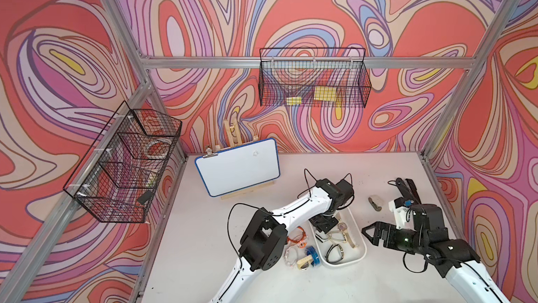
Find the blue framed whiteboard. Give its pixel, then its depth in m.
(234, 168), 0.913 m
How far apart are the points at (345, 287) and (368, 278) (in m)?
0.089
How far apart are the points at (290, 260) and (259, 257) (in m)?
0.342
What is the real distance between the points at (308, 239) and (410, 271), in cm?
37.4
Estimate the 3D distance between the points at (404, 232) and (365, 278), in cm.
27.1
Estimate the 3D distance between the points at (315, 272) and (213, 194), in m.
0.494
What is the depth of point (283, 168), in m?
1.241
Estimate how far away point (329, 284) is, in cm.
85.3
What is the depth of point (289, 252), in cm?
91.0
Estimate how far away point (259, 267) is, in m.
0.598
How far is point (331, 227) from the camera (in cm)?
84.9
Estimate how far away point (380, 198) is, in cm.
104.0
